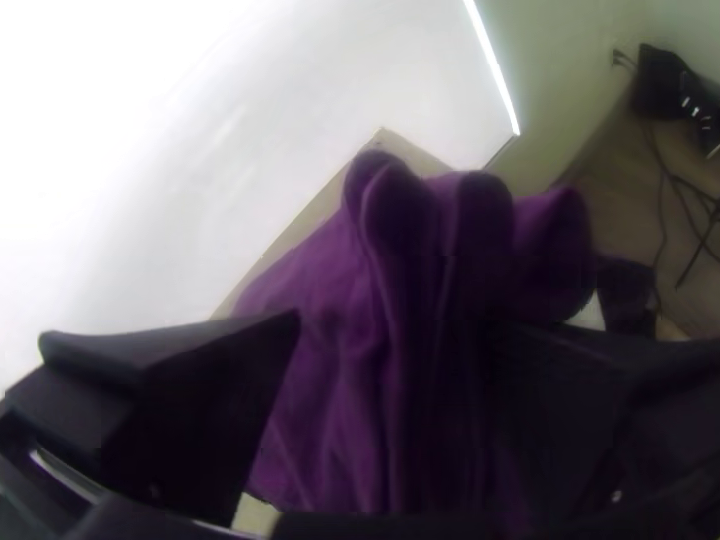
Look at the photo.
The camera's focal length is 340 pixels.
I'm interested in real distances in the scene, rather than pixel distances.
distance between the point at [540, 393] and the point at [626, 81] - 56.8 inches
camera depth of the point at [626, 81] - 33.8 inches
how much farther the point at [262, 166] is than the point at [540, 393] - 16.2 inches
